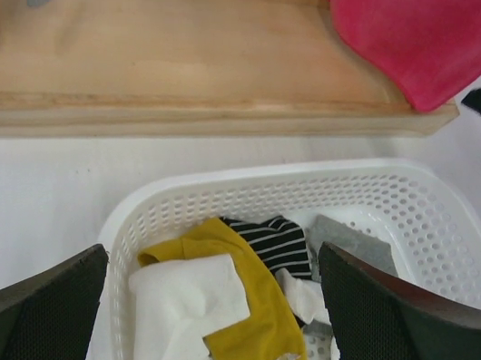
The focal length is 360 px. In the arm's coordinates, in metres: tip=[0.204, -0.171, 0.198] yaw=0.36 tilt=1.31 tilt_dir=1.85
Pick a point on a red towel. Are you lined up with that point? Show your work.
Red towel: at (431, 37)
Where the gripper would land if lowered straight down: (165, 299)
Offset right in the picture ≈ 0.284 m
Offset up in the picture ≈ 0.297 m
Picture right, in the arm's axes = (cos(yaw), sin(yaw)) = (cos(0.36), sin(0.36)) = (0.936, 0.352)
Picture up, in the arm's axes = (-sin(yaw), cos(yaw)) = (-0.352, 0.936)
Move = offset right × picture right + offset up × picture up = 0.284 × (0.936, 0.352) + 0.297 × (-0.352, 0.936) = (0.161, 0.378) m
Goal = tip + move = (0.204, -0.171) + (0.161, 0.378) = (0.365, 0.207) m
Length of the move = √(0.161² + 0.378²) = 0.411 m
Lined up (within 0.02 m)? 0.411 ≥ 0.02, so no
